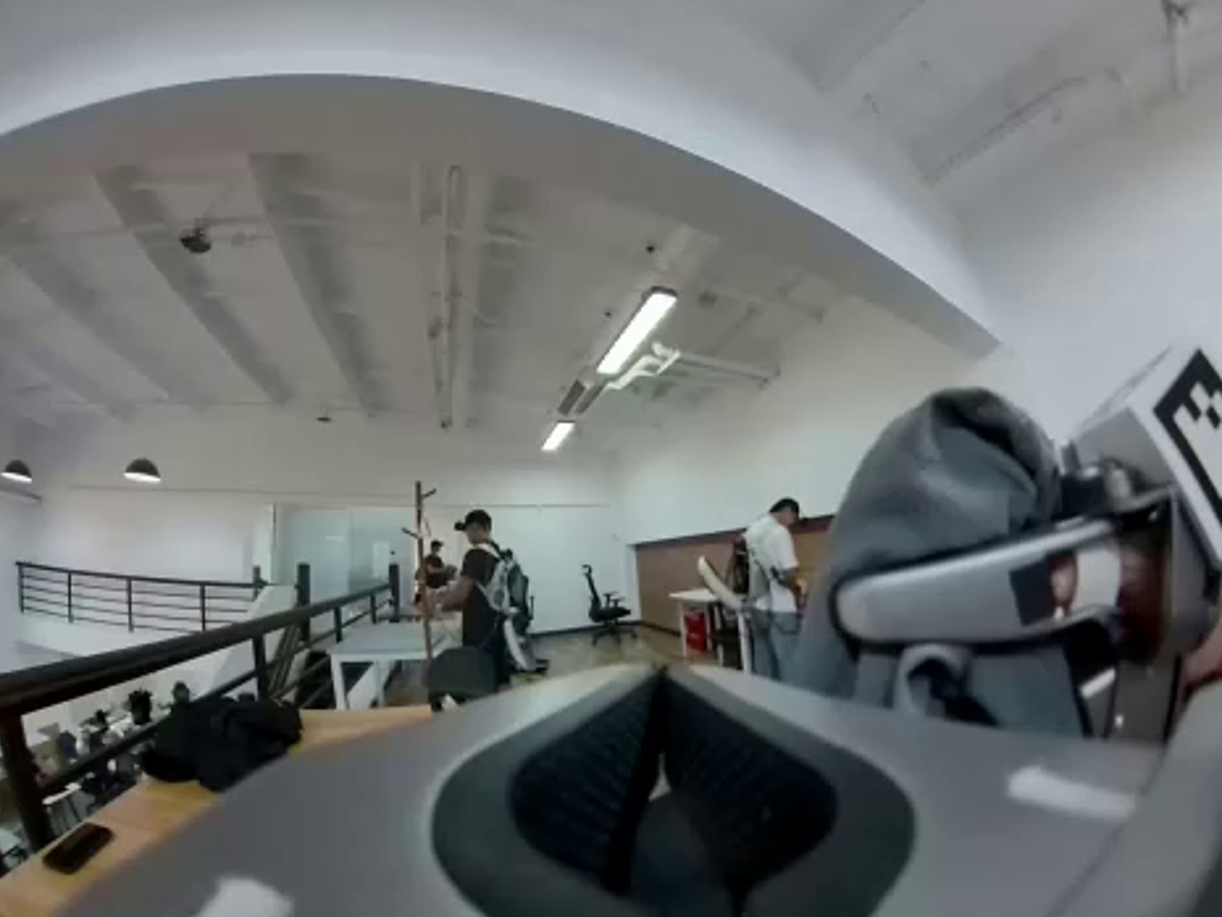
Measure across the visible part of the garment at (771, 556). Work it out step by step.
Actual size: about 65.7 cm
Endpoints: (767, 515), (778, 612)
Apparent size = sqrt((778 - 767)^2 + (612 - 515)^2) = 98 px
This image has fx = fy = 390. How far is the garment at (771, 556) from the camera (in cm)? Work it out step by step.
Distance = focal length * actual size / apparent size = 390 * 65.7 / 98 = 261.5 cm
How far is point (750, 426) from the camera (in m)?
3.971
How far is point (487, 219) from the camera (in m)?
2.352
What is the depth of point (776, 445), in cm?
362.9
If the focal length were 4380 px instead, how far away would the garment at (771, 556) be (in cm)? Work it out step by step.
Distance = focal length * actual size / apparent size = 4380 * 65.7 / 98 = 2936.4 cm
